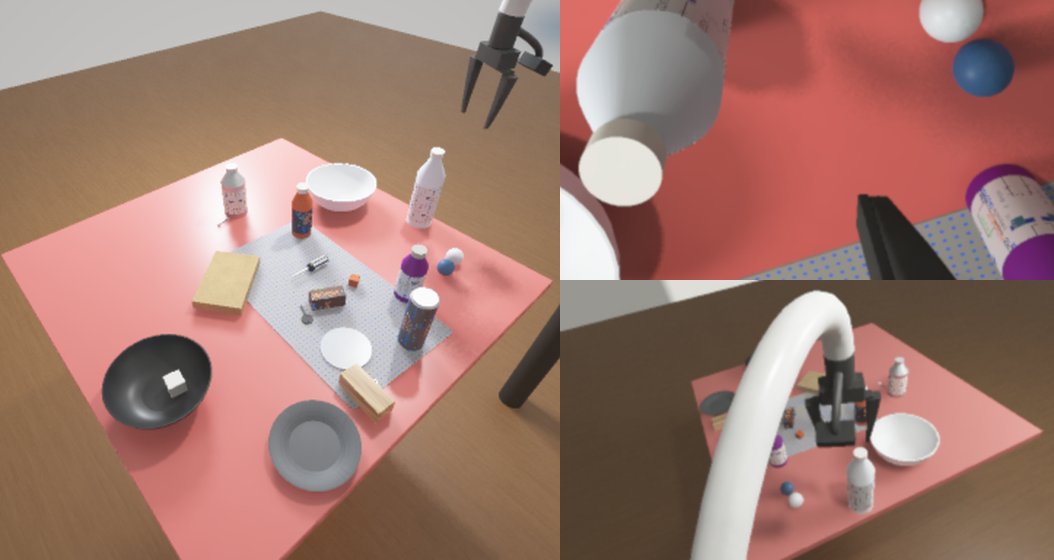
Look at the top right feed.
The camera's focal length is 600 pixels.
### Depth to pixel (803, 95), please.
439 mm

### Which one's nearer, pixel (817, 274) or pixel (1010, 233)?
Pixel (1010, 233)

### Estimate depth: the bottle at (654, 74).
241 mm

